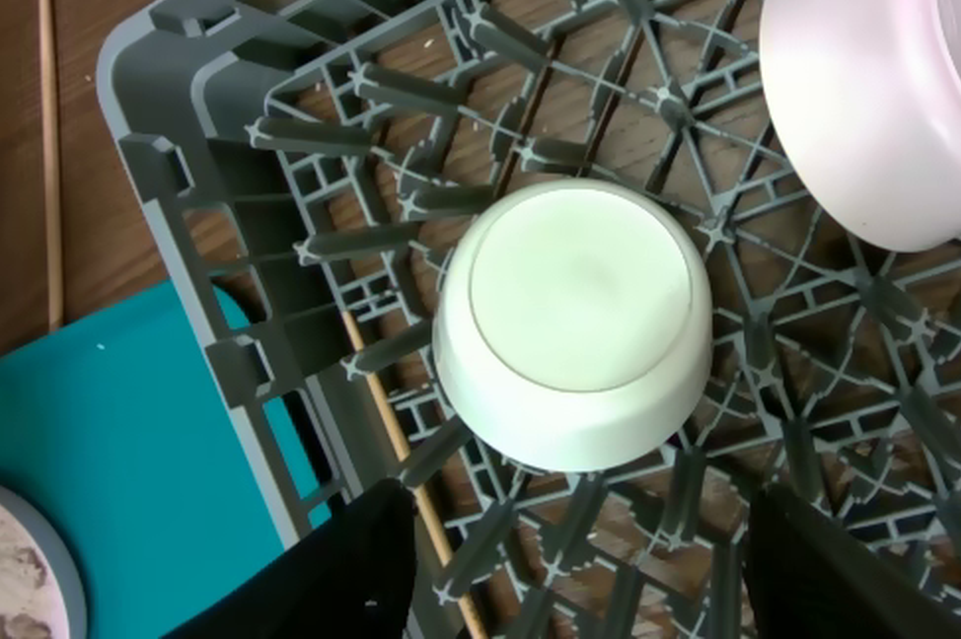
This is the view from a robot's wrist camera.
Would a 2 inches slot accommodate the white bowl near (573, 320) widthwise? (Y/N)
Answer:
N
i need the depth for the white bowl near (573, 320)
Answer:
Roughly 8.9 inches.
